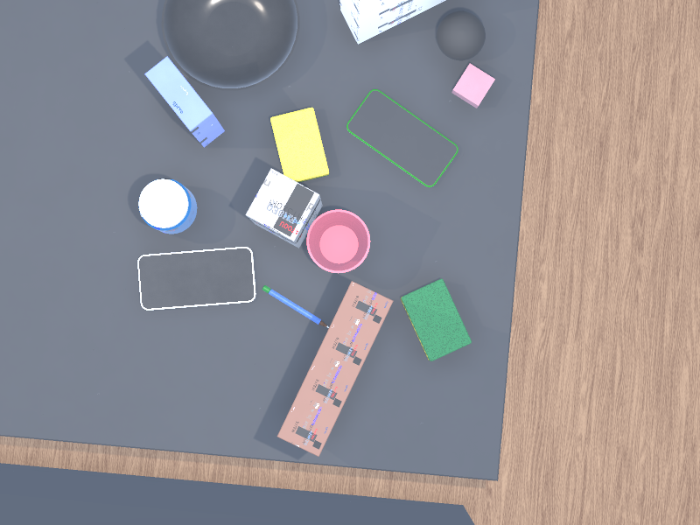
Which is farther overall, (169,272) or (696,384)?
(696,384)

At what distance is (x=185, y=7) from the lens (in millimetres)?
2177

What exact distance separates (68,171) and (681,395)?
1247 millimetres

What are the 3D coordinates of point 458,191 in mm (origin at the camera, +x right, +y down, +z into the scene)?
(148, -98, 2187)

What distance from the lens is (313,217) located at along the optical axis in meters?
2.13

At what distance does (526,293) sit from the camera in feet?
9.43

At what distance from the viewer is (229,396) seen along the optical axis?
217.8cm

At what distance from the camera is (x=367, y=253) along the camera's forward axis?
2094 mm

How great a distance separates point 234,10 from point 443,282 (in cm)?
47.2

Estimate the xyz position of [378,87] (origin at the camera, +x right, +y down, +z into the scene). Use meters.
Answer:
(0.039, -0.241, 2.192)

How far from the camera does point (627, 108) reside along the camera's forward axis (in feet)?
9.47

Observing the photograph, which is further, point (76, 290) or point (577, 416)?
point (577, 416)

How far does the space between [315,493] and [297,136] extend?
89.2 cm

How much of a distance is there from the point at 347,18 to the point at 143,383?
22.37 inches

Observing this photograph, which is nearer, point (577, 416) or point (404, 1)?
point (404, 1)

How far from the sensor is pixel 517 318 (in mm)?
2874

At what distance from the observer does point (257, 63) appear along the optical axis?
218.2cm

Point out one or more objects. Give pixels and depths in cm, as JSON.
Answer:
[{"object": "block", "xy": [472, 86], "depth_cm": 216.4}, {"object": "sponge", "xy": [299, 145], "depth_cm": 216.4}]
